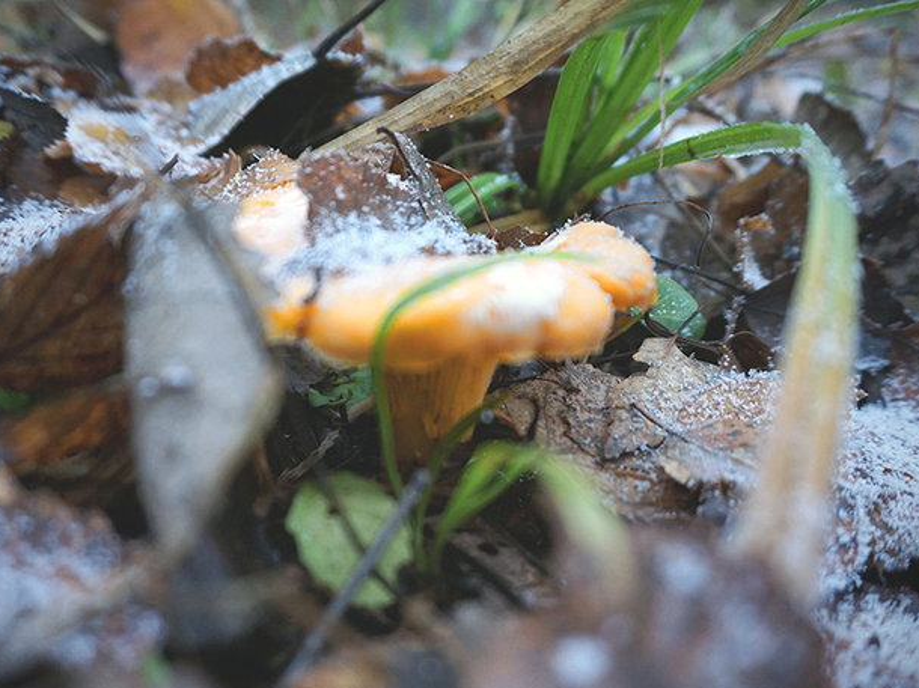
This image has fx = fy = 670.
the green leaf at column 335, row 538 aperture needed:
0.015m
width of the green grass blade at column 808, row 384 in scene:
0.007m
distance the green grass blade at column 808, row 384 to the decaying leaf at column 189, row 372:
0.069m
